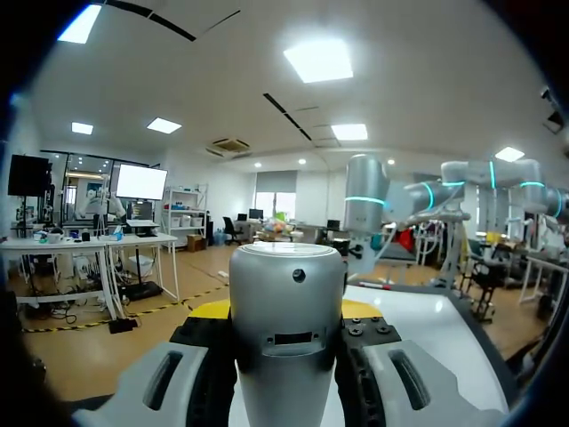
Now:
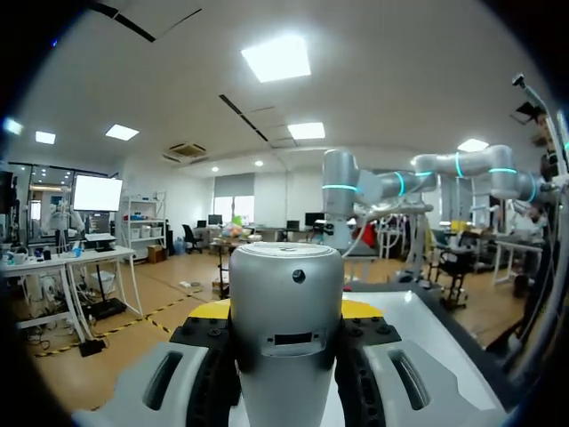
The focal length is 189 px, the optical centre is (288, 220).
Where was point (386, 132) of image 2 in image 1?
[427, 135]
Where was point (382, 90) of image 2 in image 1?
[423, 93]
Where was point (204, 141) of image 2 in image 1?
[247, 138]
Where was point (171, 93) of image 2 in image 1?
[215, 91]
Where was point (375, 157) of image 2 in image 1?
[416, 161]
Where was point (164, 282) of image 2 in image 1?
[202, 270]
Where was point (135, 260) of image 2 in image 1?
[175, 247]
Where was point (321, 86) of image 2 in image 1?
[364, 88]
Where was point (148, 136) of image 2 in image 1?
[191, 130]
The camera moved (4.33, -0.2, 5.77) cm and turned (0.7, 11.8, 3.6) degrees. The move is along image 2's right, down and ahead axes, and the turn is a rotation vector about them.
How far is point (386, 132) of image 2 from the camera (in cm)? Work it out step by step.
Same point in image 1: (427, 135)
Lens distortion: too large to triangulate
Depth ≈ 287.7 cm
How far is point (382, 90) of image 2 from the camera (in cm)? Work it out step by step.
Same point in image 1: (423, 93)
Lens distortion: too large to triangulate
Depth ≈ 174.7 cm
